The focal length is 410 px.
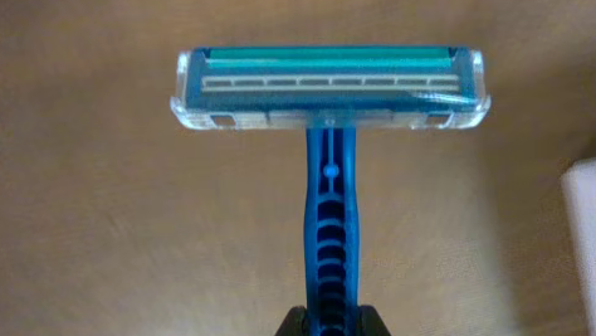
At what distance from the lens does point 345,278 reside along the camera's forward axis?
0.267 ft

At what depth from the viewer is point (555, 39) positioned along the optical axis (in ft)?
0.753

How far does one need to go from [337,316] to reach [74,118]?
0.246 m

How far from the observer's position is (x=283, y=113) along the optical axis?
0.071m

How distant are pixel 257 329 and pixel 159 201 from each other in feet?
0.345

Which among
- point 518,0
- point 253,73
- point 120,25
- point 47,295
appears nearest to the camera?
point 253,73

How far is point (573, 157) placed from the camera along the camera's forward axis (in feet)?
0.770

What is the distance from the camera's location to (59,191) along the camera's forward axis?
277 mm

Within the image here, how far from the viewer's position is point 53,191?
0.277 metres

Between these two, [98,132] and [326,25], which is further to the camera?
[98,132]

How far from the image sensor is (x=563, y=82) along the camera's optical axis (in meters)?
0.231

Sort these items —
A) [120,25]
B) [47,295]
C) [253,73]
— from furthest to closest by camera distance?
1. [47,295]
2. [120,25]
3. [253,73]

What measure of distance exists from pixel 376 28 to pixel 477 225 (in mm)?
136

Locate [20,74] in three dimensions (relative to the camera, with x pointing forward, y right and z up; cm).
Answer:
(27.1, -17.1, 5.7)

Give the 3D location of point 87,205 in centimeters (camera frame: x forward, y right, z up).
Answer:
(27.6, -13.5, -2.5)

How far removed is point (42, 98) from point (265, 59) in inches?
10.01

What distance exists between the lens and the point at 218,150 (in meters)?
0.261

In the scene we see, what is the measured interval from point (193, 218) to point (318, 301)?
0.651 ft

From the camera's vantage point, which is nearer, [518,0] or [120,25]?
[518,0]

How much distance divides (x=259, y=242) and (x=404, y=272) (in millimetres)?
95

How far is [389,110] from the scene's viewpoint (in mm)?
70

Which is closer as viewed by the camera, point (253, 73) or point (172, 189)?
point (253, 73)

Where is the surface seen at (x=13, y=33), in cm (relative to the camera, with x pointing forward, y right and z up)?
(26.9, -17.3, 8.2)
